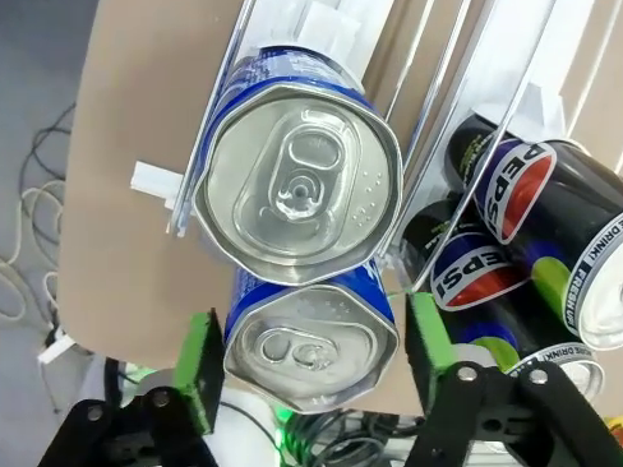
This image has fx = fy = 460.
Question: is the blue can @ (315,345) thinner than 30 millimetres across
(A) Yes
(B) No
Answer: B

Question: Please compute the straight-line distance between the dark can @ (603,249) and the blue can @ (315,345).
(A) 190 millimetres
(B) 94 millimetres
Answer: B

